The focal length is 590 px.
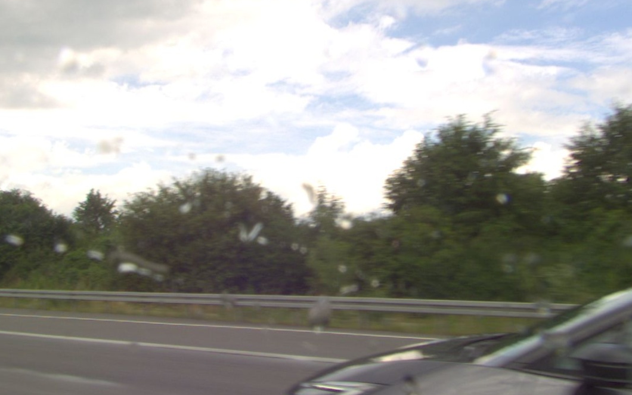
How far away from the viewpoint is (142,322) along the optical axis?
15.8 m

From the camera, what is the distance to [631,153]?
3162 centimetres

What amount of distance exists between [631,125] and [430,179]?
10.8m

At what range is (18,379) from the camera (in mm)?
7458

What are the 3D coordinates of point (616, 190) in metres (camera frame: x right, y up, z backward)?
(15.11, 0.24, -31.84)

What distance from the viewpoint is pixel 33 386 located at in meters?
6.98

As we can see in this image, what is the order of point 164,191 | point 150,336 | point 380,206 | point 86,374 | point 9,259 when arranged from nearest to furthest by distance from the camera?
1. point 86,374
2. point 150,336
3. point 380,206
4. point 164,191
5. point 9,259

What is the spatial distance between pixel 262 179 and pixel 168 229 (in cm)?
778

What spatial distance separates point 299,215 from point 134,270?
34.0 feet

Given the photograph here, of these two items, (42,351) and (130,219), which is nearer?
(42,351)

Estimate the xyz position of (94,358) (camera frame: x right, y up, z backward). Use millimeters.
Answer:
(-3691, -2564, -9218)

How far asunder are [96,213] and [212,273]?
1520 inches

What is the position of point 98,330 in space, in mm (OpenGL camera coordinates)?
(-5280, -3077, -13499)

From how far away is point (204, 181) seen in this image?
34.0m

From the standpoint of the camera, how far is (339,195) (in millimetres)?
32215

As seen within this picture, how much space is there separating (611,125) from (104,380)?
3109 centimetres

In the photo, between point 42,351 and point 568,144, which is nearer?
point 42,351

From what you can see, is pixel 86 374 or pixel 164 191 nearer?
pixel 86 374

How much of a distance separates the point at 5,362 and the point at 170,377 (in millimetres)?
3180

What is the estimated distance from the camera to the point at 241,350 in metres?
10.4

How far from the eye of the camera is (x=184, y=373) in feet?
26.4

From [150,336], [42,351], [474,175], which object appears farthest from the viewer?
[474,175]

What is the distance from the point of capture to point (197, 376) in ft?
25.8
